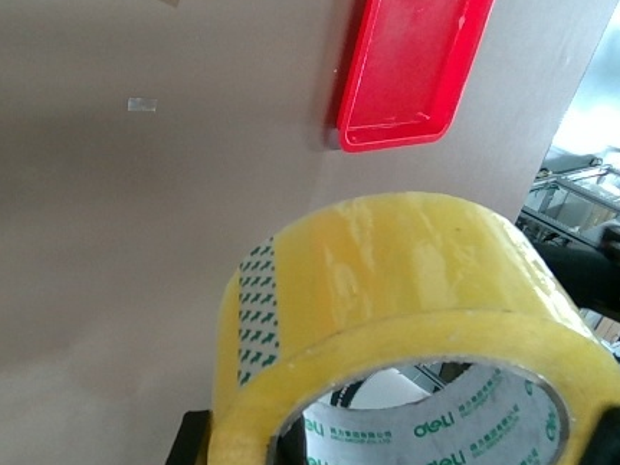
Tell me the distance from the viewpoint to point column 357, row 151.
Around 78.8 cm.
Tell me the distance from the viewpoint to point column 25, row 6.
Around 44.1 cm.
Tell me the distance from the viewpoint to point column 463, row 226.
Around 14.0 cm.
